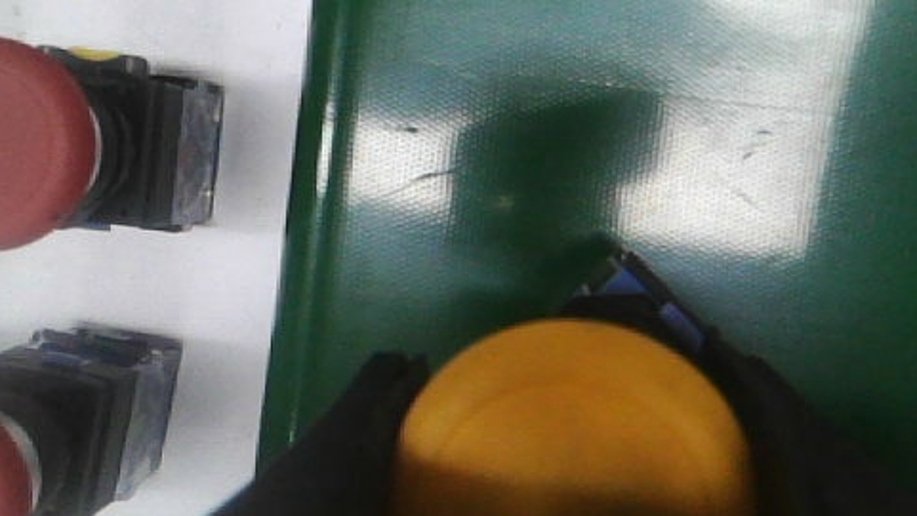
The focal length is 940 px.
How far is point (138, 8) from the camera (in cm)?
23.9
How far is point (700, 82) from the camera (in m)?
0.168
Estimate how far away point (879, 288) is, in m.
0.169
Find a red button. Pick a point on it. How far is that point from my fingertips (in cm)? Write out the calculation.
Where the fingertips would meet: pixel (558, 472), depth: about 11.6 cm
Red button: pixel (23, 143), depth: about 16.5 cm
Forward = object depth - fingertip depth = 16.5 - 11.6 = 4.9 cm
Right of the fingertips: about -9.3 cm
Down from the fingertips: about -4.4 cm
Distance = sqrt(forward^2 + right^2 + down^2) = sqrt(4.9^2 + (-9.3)^2 + (-4.4)^2) = 11.4 cm
